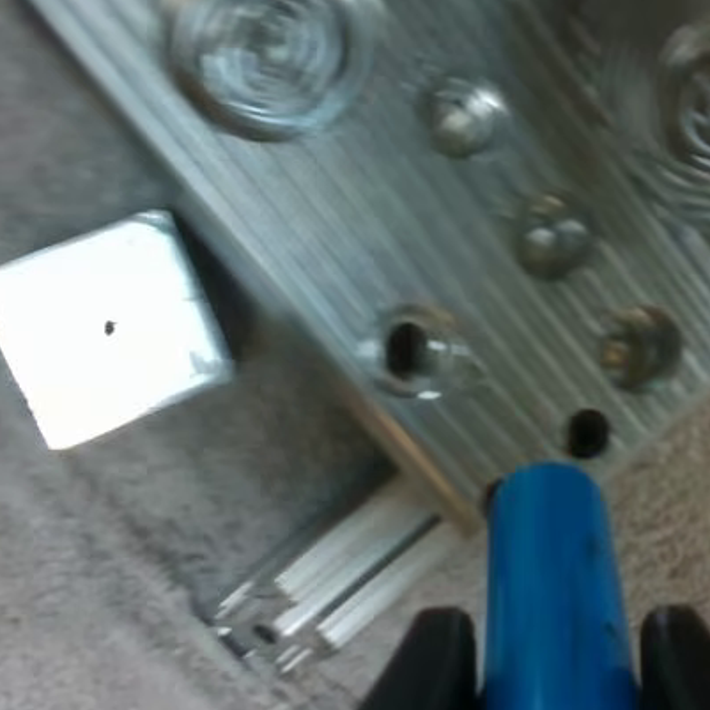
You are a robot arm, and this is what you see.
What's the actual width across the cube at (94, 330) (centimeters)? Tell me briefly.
The true width of the cube at (94, 330) is 4.2 centimeters.
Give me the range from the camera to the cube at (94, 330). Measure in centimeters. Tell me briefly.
The depth of the cube at (94, 330) is 22.9 centimeters.
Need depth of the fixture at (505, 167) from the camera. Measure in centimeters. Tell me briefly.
Measured from the camera, the fixture at (505, 167) is 21.5 centimeters away.
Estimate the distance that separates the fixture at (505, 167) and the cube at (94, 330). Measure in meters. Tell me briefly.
distance from the fixture at (505, 167) to the cube at (94, 330) is roughly 0.093 meters
